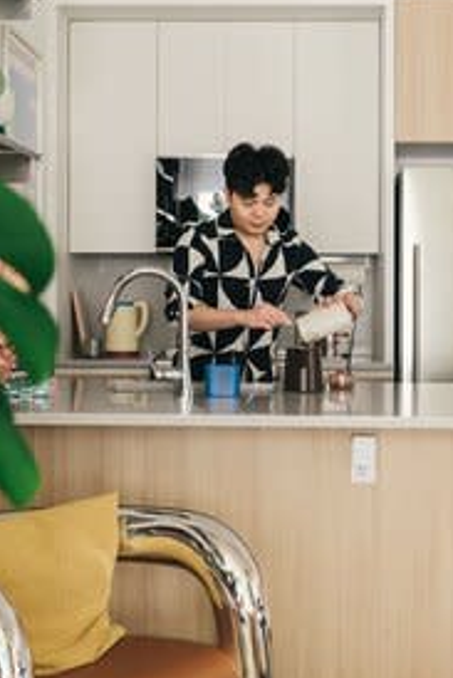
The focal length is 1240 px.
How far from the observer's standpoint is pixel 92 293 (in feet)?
17.6

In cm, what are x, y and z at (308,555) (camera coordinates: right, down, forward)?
(20, 52, 297)

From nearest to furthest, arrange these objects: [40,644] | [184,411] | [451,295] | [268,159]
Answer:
[40,644]
[184,411]
[268,159]
[451,295]

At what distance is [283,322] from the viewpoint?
11.2 feet

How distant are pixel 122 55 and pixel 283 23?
2.23ft

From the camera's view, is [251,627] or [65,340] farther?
[65,340]

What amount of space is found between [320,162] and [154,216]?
2.36 ft

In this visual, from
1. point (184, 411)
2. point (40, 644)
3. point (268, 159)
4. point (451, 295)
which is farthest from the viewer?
point (451, 295)

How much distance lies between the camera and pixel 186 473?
2.98m

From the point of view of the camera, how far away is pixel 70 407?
2.96 meters

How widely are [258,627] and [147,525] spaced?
284 millimetres

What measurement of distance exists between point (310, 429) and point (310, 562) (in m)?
0.32

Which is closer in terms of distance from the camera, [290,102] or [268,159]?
[268,159]

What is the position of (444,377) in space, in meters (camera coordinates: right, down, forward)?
(0.85, 0.15, 4.78)

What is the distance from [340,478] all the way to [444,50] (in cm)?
247

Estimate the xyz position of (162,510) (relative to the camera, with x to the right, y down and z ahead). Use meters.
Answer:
(-0.12, 0.33, 2.44)

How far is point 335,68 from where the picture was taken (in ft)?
16.5

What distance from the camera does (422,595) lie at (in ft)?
9.66

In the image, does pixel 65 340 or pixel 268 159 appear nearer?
pixel 268 159

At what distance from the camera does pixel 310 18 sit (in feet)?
16.5

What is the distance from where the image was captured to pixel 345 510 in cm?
295

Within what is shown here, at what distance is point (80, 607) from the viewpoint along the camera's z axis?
229cm

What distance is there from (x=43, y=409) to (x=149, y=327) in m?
2.41
